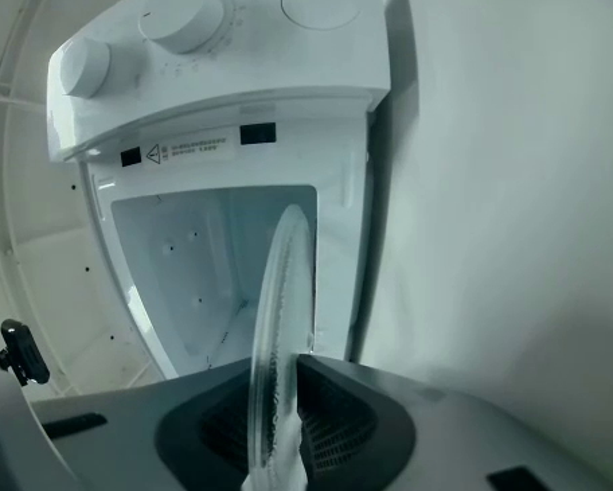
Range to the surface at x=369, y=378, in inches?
Its depth is about 3.0 in.
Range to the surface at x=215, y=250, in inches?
Its depth is about 14.7 in.
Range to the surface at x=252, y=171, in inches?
Its depth is about 4.7 in.
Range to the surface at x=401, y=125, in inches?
Its depth is about 4.1 in.
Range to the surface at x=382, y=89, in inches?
Its depth is about 3.0 in.
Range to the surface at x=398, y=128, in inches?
Its depth is about 4.3 in.
